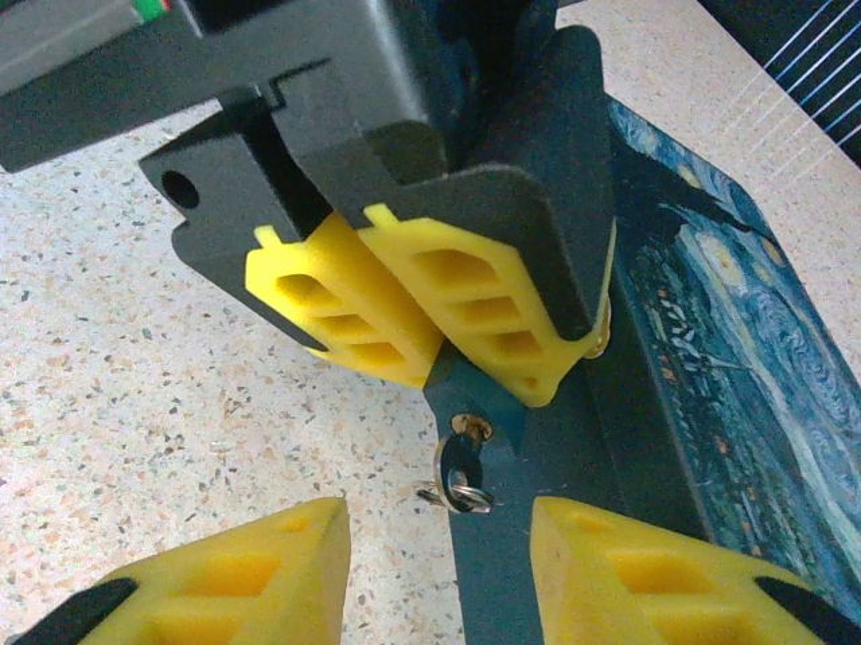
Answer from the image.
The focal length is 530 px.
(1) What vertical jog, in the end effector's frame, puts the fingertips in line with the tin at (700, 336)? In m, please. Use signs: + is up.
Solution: 0.015
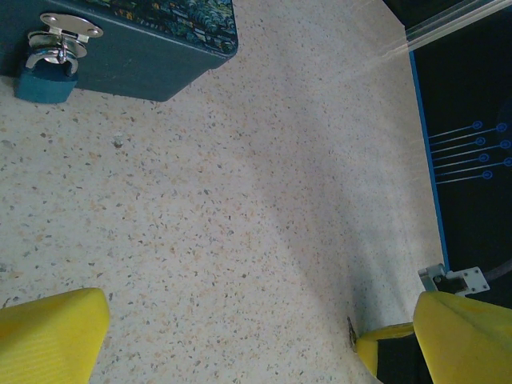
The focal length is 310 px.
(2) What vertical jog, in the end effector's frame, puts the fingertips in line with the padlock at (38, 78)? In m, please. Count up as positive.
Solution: 0.053
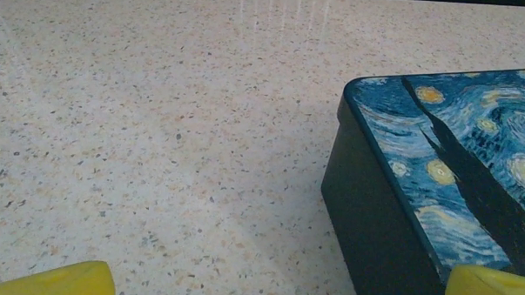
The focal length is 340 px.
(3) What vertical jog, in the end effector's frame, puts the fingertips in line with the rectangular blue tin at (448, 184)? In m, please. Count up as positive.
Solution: 0.008
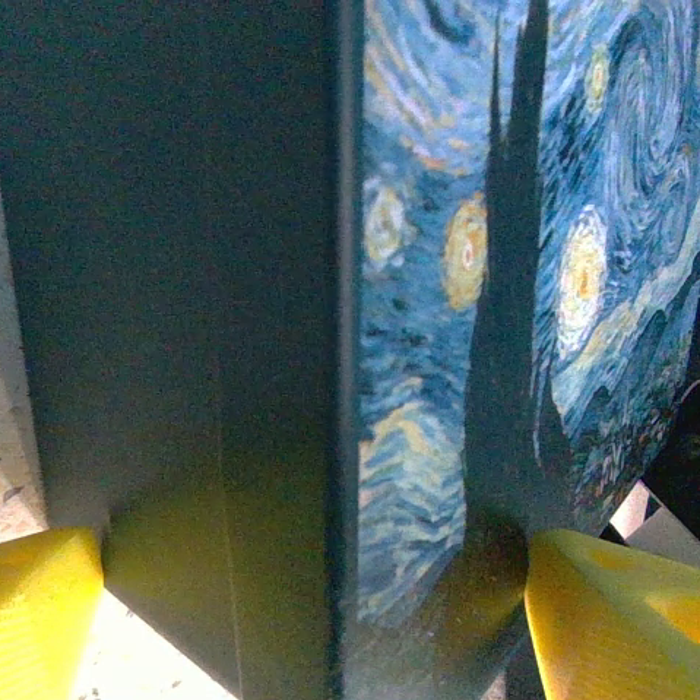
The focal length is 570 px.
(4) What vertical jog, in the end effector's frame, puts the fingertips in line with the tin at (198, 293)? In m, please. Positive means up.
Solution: 0.052
